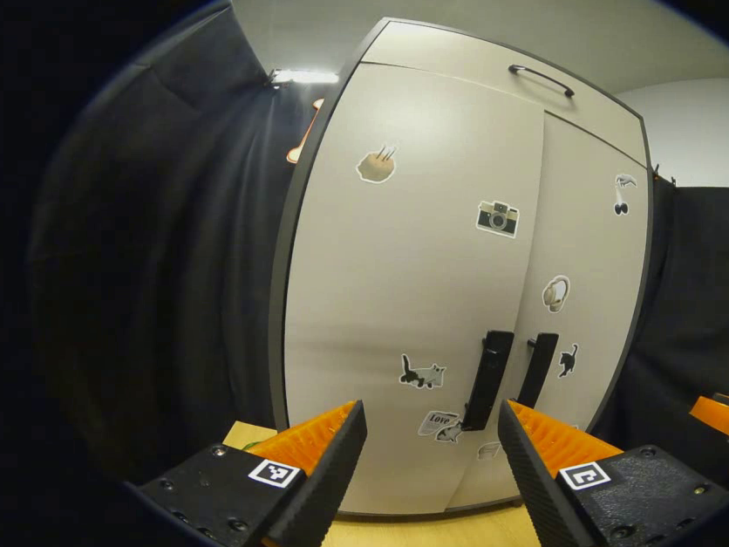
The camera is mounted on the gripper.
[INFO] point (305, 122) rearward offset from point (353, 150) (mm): 634
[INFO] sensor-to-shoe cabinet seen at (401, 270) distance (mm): 312
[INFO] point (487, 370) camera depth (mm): 304
